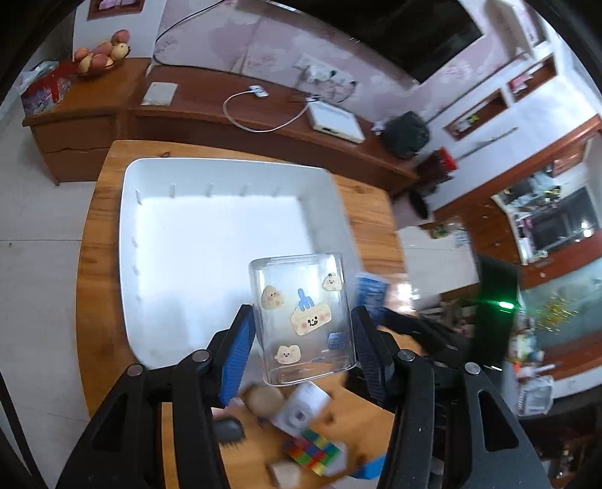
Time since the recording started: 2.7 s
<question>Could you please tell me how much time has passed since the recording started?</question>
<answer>2.7 seconds have passed since the recording started.</answer>
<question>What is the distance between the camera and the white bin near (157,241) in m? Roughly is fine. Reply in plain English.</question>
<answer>The z-distance from the camera to the white bin near (157,241) is 0.28 meters.</answer>
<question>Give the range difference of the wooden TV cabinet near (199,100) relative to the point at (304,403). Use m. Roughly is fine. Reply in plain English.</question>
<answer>Behind the point at (304,403), at a greater camera distance, sits the wooden TV cabinet near (199,100), by 0.48 meters.</answer>
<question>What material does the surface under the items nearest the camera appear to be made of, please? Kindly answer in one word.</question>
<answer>Wood</answer>
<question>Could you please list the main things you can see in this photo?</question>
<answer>I can see a large white tray, a clear case with cartoon stickers, a colourful puzzle cube, a bowl of fruit, a wall-mounted screen and black gripper arms.</answer>
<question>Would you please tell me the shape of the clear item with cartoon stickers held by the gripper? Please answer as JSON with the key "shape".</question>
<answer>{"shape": "rounded rectangle"}</answer>
